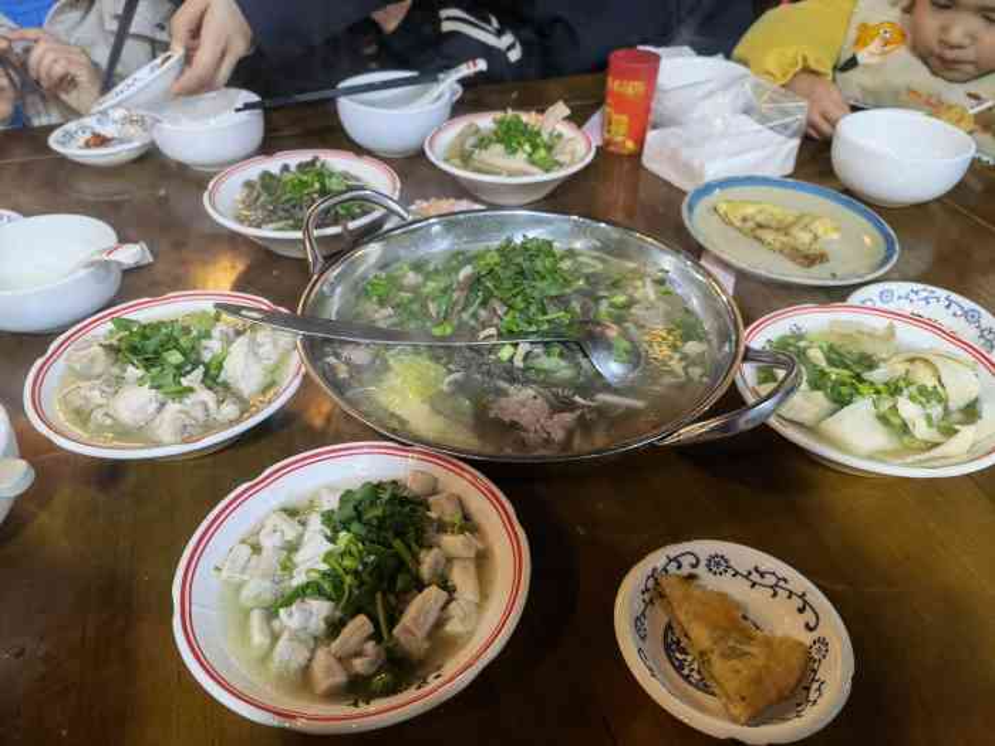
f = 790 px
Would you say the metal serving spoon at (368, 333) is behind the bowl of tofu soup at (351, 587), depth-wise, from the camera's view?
Yes

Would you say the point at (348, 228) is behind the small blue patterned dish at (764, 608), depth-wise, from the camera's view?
Yes

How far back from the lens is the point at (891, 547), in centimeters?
Around 51.3 cm

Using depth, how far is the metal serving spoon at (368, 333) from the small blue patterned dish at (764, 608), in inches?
Around 11.8 in

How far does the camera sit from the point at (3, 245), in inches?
Around 29.1 in

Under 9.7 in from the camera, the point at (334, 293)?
No

